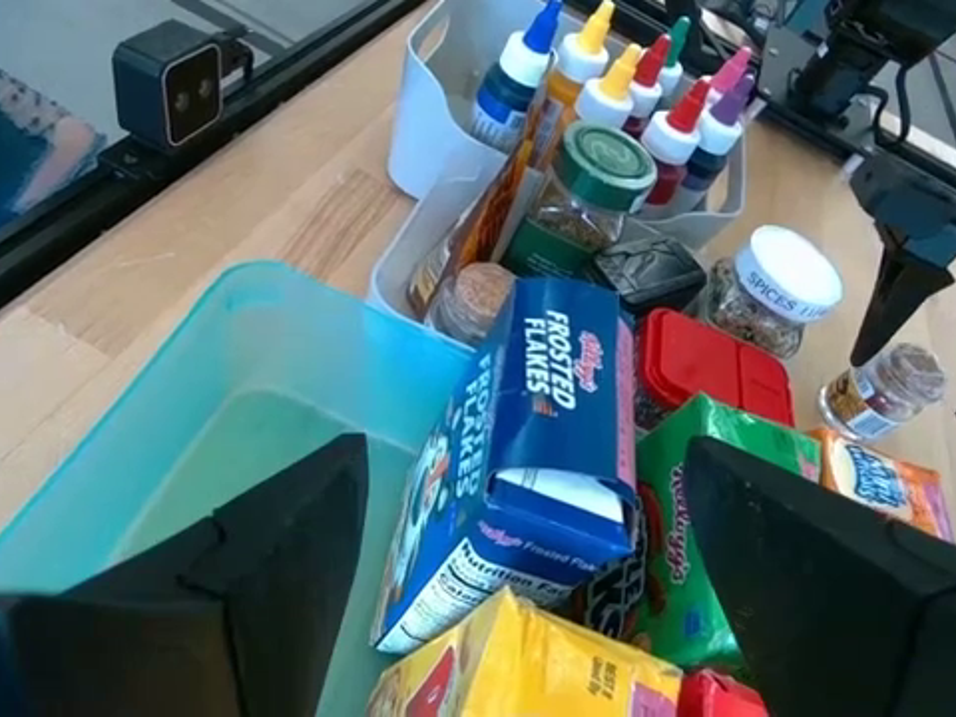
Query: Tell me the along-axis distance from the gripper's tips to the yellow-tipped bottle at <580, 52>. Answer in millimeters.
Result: Around 275 mm forward.
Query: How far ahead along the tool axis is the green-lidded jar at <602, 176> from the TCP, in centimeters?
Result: Roughly 17.6 cm ahead of the tips.
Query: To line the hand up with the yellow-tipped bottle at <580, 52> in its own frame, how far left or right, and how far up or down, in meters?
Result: Go 0.045 m to the right and 0.084 m up.
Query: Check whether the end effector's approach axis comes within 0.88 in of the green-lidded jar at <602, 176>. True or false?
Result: False.
